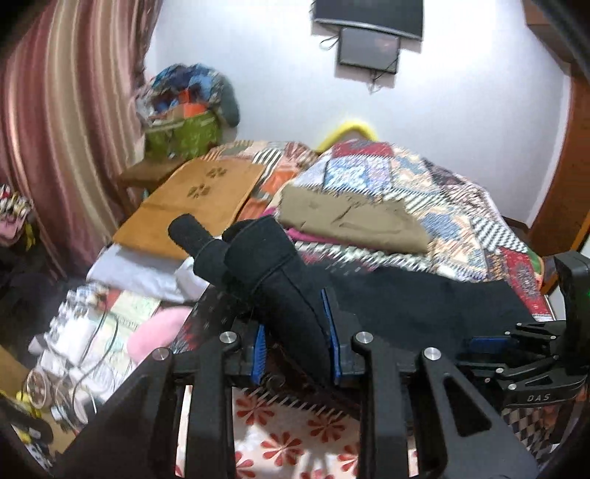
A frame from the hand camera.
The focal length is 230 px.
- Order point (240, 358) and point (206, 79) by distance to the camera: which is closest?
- Point (240, 358)
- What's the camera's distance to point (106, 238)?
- 1022 mm
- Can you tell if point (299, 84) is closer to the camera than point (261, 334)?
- No
